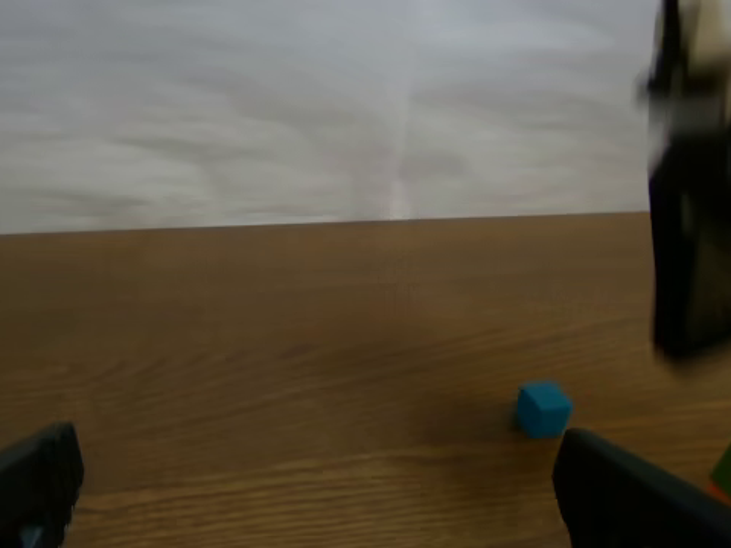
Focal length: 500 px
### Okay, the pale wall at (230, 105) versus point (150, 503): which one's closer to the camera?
point (150, 503)

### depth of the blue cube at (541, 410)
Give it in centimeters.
about 34.9 centimeters

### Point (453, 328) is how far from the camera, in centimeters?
about 47.4 centimeters

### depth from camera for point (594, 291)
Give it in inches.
about 22.4 inches

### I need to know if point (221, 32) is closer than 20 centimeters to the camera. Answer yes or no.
no

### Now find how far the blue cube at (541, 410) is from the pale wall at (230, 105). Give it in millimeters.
about 452 millimeters

